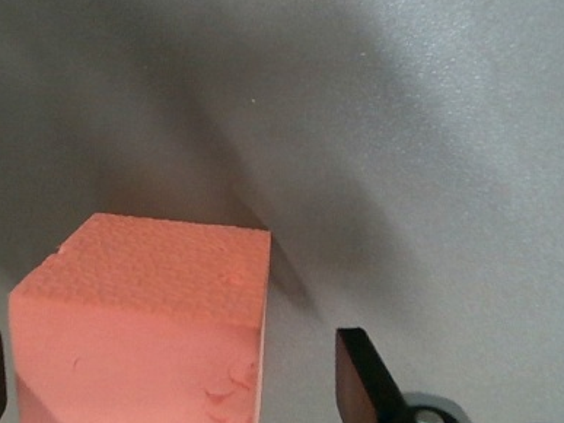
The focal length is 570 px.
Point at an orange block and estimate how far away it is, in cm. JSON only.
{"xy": [139, 321], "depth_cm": 12.5}
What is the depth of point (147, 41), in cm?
17.3
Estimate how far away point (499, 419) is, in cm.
17.9
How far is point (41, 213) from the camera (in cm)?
18.9
